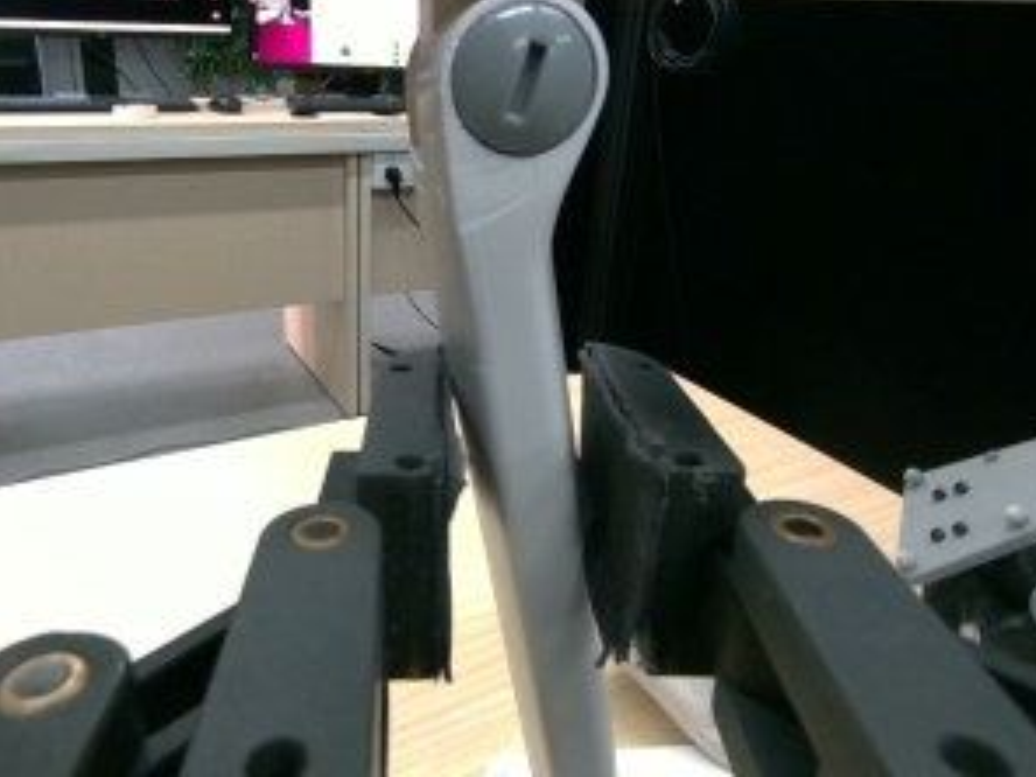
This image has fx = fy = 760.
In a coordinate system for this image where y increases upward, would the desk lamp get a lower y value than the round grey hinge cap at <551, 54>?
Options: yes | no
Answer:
yes
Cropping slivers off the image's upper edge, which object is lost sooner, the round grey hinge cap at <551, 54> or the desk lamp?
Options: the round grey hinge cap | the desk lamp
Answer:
the round grey hinge cap
